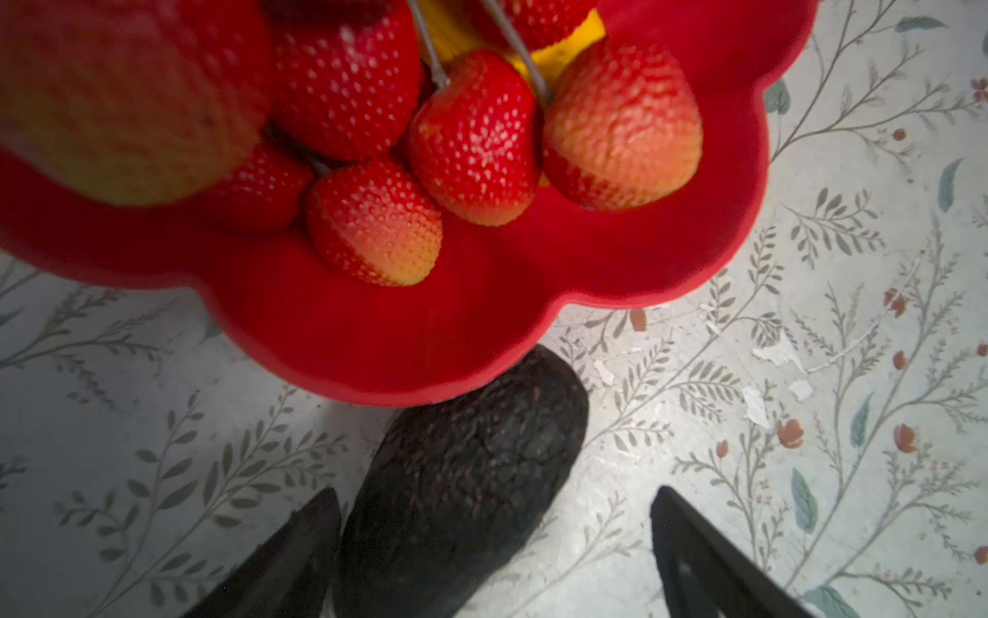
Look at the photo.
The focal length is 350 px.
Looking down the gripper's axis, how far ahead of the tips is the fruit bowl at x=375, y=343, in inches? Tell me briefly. That'd be 0.6 inches.
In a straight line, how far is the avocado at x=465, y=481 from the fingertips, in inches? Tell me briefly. About 0.7 inches straight-line.
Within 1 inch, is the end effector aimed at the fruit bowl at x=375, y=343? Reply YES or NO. NO
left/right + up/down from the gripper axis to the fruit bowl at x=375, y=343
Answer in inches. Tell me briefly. You'd move 1.2 inches to the left and 1.6 inches up.
